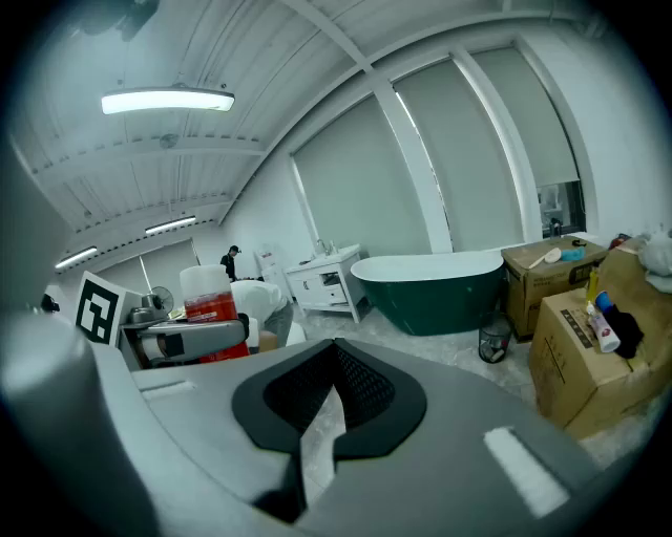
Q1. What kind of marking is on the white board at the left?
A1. It has a black and white square pattern, like a fiducial marker.

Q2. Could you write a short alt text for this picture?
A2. A fisheye view over a gripper in a bright white room with a bathtub, a small cabinet and cardboard boxes.

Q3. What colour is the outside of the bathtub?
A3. The outside of the bathtub is dark green.

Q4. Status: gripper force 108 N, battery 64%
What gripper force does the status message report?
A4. 108 N

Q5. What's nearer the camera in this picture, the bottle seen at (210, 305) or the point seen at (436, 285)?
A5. Closer: the bottle

